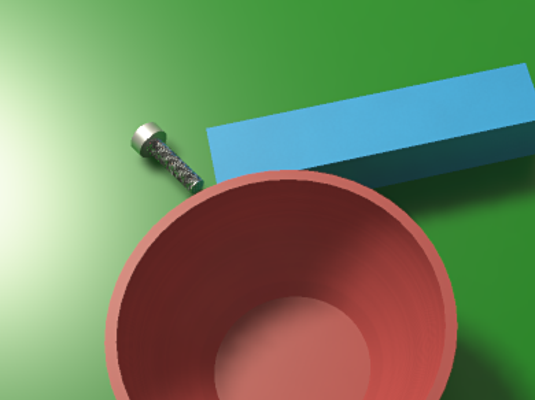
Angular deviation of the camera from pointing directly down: 28°
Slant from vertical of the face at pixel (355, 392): 89°
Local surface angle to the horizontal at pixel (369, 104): 0°
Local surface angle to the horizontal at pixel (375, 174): 90°
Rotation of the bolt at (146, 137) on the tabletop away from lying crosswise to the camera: 48°
